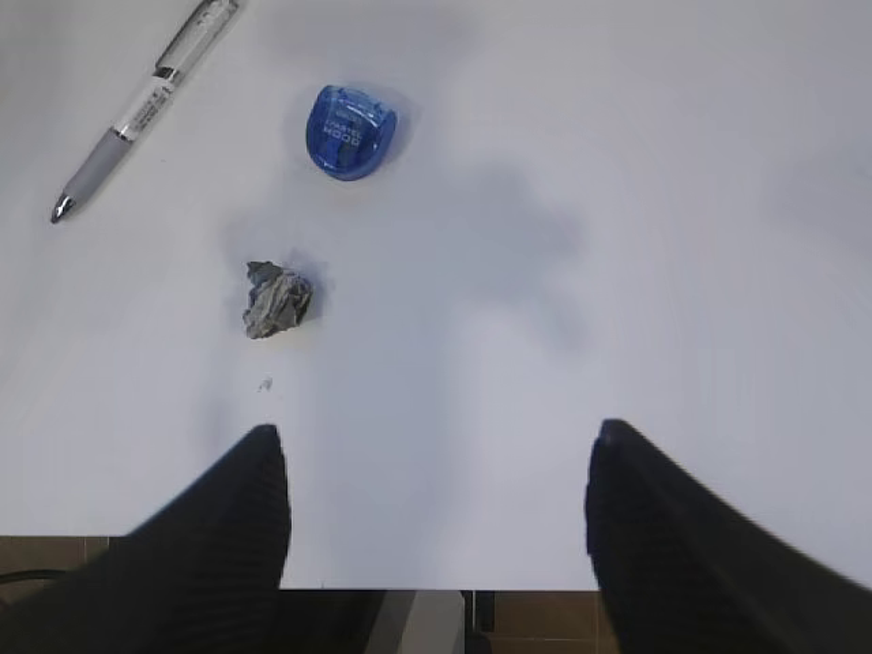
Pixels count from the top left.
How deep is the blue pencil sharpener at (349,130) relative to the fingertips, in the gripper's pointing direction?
208 mm.

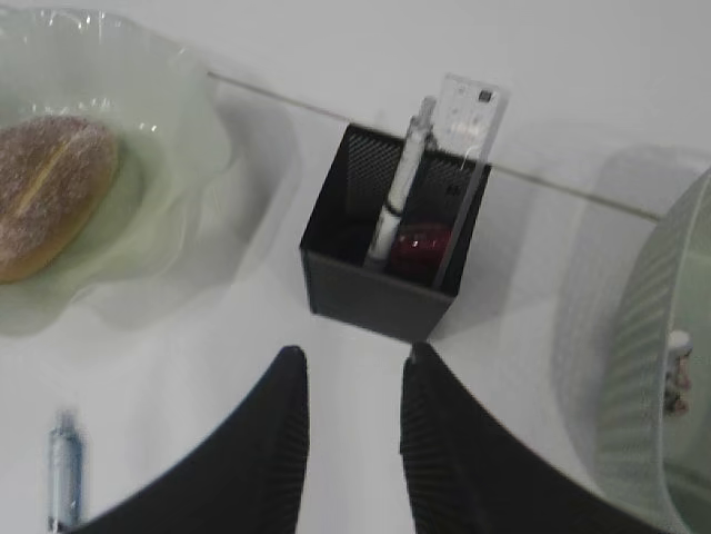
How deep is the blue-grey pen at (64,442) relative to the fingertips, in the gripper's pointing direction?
133 mm.

